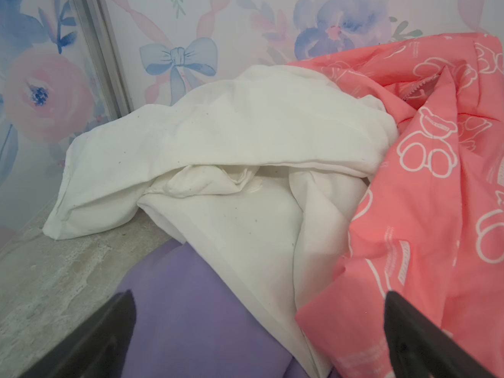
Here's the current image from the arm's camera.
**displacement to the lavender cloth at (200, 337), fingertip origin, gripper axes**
32 mm left; 68 mm down; 30 mm forward

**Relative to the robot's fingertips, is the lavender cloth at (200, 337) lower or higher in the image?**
Lower

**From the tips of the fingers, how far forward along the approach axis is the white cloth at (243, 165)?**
137 mm

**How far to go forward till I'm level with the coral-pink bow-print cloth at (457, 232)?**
61 mm

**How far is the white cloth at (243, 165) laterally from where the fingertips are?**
9 mm left

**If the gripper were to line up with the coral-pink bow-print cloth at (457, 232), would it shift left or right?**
Right

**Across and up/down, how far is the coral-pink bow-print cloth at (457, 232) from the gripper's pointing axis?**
128 mm right; 24 mm down

